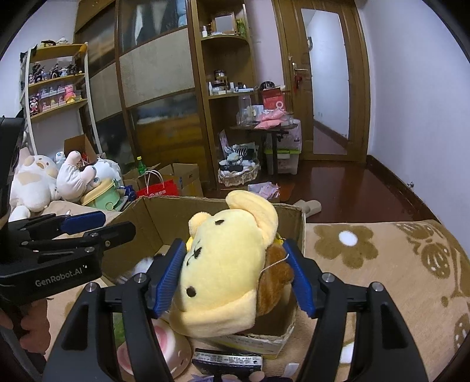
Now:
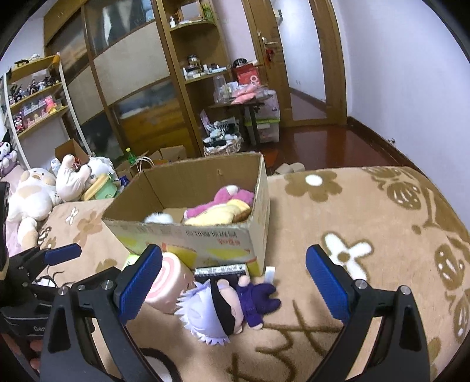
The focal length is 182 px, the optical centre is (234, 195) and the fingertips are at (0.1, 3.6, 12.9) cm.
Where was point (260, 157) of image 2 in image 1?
[301, 214]
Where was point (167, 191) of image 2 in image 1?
[170, 226]
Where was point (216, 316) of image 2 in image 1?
out of view
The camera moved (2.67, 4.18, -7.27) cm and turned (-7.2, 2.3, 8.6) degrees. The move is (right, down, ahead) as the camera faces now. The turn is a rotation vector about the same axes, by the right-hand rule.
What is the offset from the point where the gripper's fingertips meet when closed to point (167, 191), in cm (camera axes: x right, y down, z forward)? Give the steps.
Match in image 1: (170, 226)
Lens distortion: too large to triangulate
Depth by eye ≈ 35.5 cm
Right of the camera ≈ -13.6 cm
Down from the camera ≈ -0.8 cm
Offset = (right, down, depth) − fingertips = (-13.6, -0.8, 35.5) − (0.1, 3.6, 12.9) = (-13.7, -4.4, 22.6) cm
Between the fingers? no
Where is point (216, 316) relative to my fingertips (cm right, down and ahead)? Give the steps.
Match in image 1: out of view, so can't triangulate
Depth by eye ≈ 15.7 cm
Right of the camera ≈ -1.8 cm
Down from the camera ≈ 12.5 cm
Offset = (right, down, depth) − fingertips = (-1.8, 12.5, 15.7) − (0.1, 3.6, 12.9) = (-1.9, 8.9, 2.8) cm
Between the fingers? no
